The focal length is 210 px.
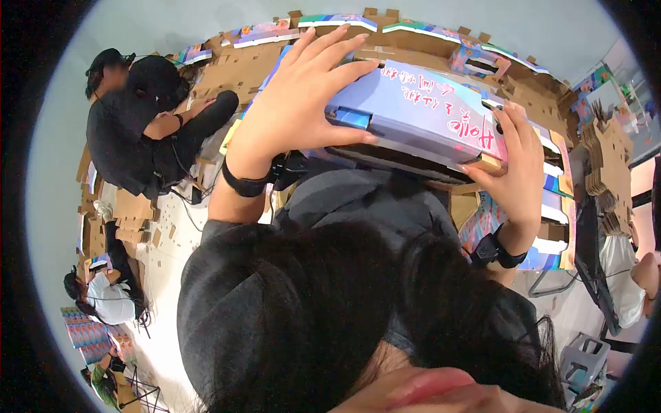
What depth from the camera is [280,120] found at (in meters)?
0.171

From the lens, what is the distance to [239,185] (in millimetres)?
213

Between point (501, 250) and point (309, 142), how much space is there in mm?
293

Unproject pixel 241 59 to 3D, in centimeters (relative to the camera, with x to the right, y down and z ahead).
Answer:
(-75.9, -104.1, 110.1)

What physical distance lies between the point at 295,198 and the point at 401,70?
355 mm

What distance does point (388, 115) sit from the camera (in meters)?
0.207

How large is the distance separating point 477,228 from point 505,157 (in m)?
0.464

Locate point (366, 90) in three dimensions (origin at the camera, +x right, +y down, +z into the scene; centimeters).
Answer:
(2.1, -12.4, 20.7)

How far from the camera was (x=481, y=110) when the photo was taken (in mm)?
210

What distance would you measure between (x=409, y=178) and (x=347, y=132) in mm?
273

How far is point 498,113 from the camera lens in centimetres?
20.4

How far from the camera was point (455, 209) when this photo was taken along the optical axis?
498mm

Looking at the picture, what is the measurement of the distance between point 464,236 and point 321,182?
0.559 meters

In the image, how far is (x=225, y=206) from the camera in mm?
247

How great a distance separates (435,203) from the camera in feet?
1.436

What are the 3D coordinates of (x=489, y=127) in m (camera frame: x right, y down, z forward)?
(0.181, -0.098, 0.210)

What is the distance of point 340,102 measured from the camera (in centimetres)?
20.6

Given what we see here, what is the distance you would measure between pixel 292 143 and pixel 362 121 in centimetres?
8.0
